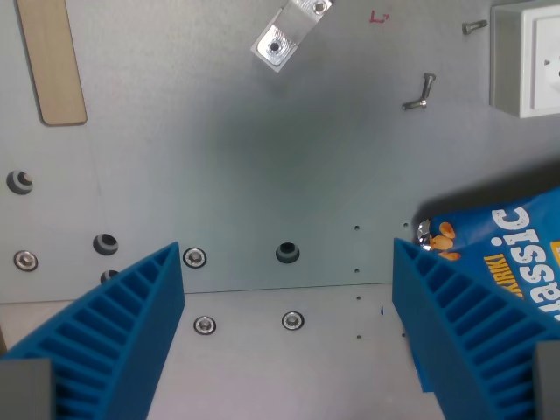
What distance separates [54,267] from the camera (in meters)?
0.360

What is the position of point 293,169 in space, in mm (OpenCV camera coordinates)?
(8, -33, 335)

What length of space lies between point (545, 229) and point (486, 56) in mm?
106

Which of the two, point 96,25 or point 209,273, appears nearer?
point 96,25

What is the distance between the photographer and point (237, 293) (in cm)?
37.2

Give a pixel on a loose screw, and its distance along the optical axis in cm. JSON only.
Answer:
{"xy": [424, 91], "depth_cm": 31.6}

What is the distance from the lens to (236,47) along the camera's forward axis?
0.305 metres

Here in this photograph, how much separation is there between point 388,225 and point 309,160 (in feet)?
0.230

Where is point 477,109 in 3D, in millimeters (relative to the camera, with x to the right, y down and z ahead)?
(118, -68, 322)

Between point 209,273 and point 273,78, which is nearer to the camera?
point 273,78

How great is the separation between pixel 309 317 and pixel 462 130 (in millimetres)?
163

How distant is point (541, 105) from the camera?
28.1cm

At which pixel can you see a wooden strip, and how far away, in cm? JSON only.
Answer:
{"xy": [52, 61], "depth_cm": 30.6}

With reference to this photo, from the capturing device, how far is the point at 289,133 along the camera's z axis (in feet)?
1.067

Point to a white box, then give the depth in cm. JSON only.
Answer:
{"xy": [529, 58], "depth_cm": 27.6}

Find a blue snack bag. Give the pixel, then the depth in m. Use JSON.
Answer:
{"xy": [499, 250], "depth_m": 0.319}

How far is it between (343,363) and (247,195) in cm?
15.1

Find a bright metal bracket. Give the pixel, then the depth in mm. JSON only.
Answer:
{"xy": [284, 35], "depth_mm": 299}

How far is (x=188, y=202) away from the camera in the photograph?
0.343m

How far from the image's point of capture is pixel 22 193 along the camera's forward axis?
1.104ft

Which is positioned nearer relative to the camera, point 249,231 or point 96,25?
point 96,25

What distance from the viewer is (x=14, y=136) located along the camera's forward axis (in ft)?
1.059
